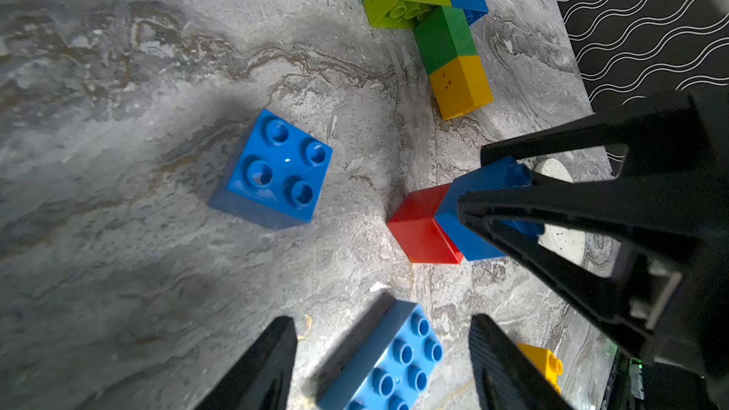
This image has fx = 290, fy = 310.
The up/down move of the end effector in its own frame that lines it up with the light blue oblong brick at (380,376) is 0.051 m down.
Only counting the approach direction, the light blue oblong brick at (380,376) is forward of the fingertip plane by 0.016 m.
